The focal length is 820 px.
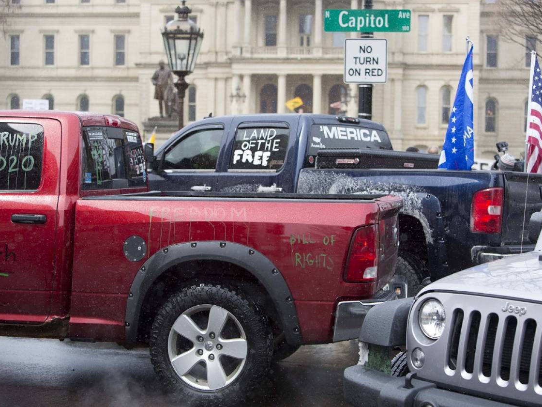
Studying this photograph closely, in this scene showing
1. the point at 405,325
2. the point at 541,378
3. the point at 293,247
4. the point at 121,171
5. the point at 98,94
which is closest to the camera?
the point at 541,378

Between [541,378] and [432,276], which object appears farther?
[432,276]

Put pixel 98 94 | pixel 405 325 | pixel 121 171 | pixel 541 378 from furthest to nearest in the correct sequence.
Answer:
pixel 98 94 → pixel 121 171 → pixel 405 325 → pixel 541 378

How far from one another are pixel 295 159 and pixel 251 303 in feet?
12.1

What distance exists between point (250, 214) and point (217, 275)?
49 centimetres

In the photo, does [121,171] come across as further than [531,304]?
Yes

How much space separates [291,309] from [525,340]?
1810mm

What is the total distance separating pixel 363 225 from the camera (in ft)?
16.2

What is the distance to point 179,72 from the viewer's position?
49.0 ft

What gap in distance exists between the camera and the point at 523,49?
68775 mm

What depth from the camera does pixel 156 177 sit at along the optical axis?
30.3ft

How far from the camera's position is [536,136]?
853 cm

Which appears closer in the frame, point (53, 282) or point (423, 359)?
point (423, 359)

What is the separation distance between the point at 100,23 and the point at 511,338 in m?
75.8

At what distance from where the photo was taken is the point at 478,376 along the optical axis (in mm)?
3545

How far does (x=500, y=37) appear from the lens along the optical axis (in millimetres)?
68279

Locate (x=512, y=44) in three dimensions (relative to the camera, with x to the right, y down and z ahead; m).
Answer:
(20.67, -13.55, 69.84)

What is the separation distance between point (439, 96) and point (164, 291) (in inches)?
2579

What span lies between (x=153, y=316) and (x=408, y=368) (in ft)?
6.75

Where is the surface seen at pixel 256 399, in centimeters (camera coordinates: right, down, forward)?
(-10, 132, 552)

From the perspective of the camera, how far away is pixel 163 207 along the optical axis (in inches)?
207

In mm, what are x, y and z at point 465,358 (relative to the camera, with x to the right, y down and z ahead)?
(859, 685, 3610)

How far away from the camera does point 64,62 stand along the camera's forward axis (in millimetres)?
76034
